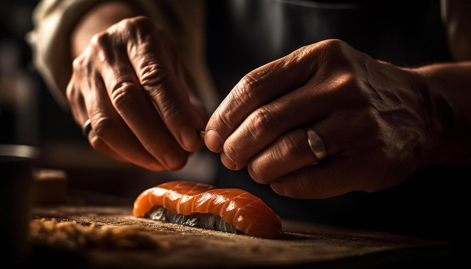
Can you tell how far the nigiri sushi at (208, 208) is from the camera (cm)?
36.8 centimeters

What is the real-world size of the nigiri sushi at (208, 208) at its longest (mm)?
82 millimeters

